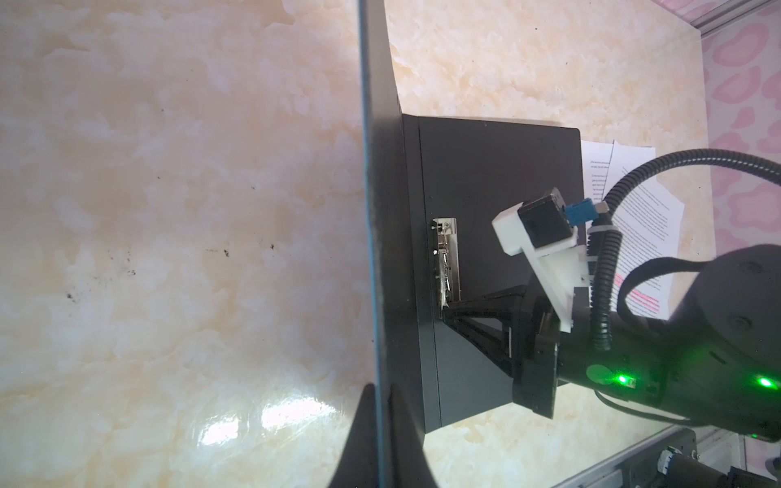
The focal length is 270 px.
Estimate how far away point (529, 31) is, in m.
0.37
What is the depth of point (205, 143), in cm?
21.6
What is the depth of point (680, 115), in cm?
51.9
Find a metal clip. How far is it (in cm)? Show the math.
Position in the image: (446, 251)
Edges: (443, 218), (448, 302)
Size in pixels = √((448 - 443)² + (302 - 218)²) = 84 px
Physical size ≈ 8.3 cm
Distance from the camera = focal length · physical size / size in pixels = 270 · 8.3 / 84 = 26.7 cm
